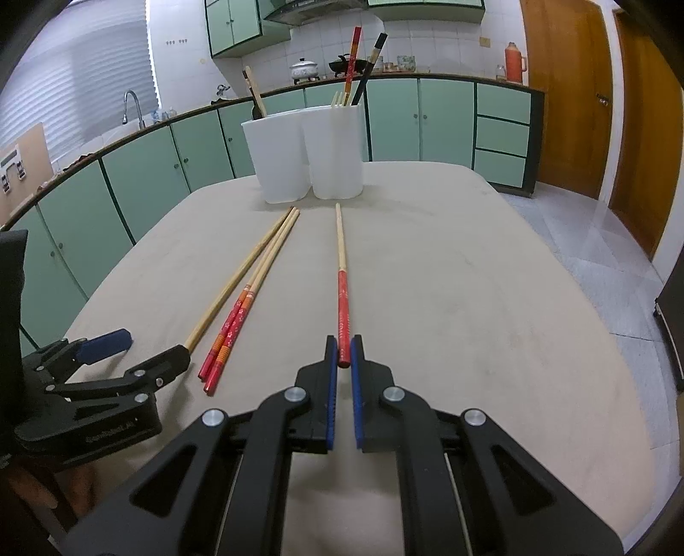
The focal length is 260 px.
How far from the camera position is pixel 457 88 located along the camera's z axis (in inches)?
46.29

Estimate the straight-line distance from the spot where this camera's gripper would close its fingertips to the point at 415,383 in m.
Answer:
0.045

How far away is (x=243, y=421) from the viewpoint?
0.073m

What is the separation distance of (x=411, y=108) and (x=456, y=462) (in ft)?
5.947

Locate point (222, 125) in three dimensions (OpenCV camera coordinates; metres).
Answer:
(-0.862, -1.102, 1.499)

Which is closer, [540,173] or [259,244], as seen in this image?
[259,244]

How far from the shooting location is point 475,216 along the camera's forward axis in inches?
10.57

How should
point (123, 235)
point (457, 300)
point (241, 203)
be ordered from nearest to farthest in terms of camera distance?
point (457, 300), point (241, 203), point (123, 235)

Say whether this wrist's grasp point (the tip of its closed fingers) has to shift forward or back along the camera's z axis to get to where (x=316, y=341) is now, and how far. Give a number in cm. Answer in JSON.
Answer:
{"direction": "forward", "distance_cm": 3.6}

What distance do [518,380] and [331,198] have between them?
29.4cm

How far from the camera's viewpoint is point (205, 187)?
1.600 ft

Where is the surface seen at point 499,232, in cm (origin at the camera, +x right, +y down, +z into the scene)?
(16.4, -4.9, 23.8)

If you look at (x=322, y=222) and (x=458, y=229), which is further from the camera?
(x=322, y=222)

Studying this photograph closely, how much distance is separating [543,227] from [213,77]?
2.897 metres

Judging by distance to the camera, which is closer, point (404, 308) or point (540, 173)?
point (404, 308)

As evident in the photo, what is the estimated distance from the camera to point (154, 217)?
3.964 feet

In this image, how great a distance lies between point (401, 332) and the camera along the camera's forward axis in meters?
0.164

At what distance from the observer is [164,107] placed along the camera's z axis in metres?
1.392

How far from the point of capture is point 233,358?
16.0cm

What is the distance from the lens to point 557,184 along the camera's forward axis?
1.616 meters

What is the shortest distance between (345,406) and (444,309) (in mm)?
95

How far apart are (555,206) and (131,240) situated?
2.682 m

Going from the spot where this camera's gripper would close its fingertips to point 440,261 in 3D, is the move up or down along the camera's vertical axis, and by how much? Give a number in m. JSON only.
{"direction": "up", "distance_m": 0.052}

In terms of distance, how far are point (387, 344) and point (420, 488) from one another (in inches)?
4.54

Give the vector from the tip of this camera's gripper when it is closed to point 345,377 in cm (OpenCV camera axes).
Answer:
(0.0, 1.9, 1.4)

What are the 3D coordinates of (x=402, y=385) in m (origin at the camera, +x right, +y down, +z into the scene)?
(0.033, 0.059, 0.134)

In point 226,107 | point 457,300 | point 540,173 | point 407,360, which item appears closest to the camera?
point 407,360
